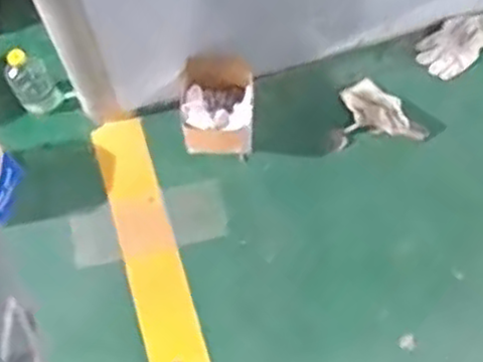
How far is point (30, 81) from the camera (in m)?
1.43
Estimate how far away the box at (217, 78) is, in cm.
145.4
